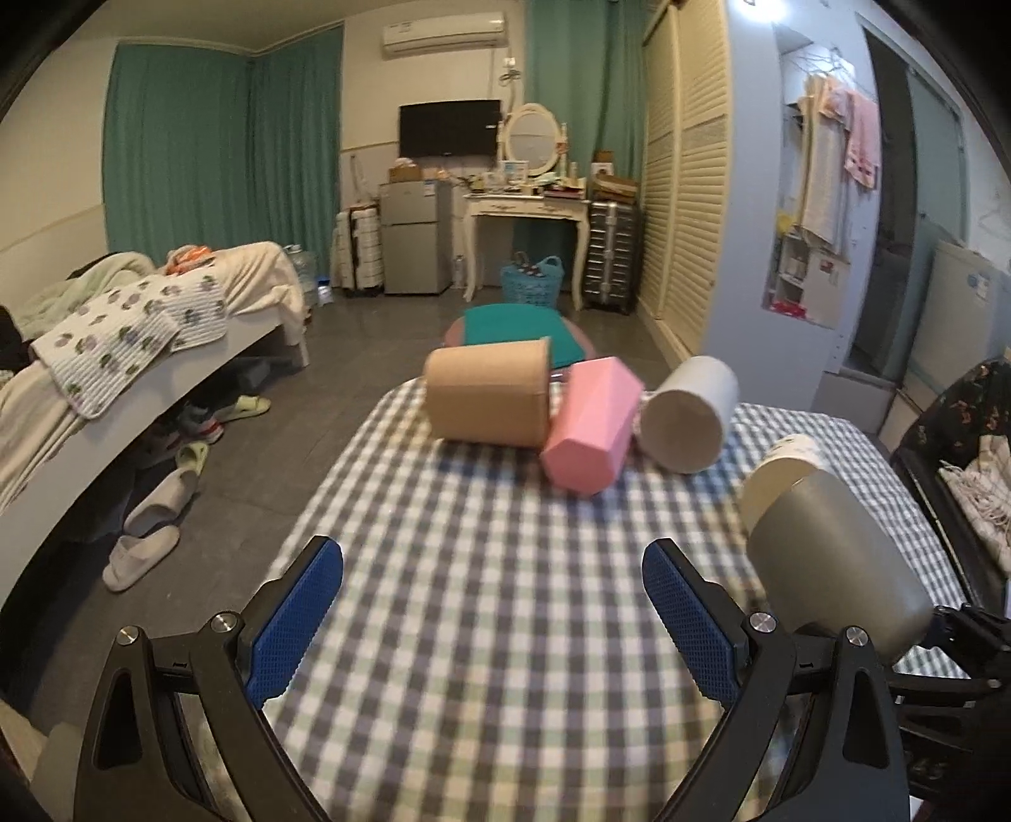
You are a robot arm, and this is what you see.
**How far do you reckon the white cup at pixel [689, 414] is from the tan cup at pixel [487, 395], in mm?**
That's roughly 146 mm.

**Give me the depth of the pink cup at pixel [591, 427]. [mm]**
It's about 245 mm away.

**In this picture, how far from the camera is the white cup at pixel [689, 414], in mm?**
That's 255 mm.

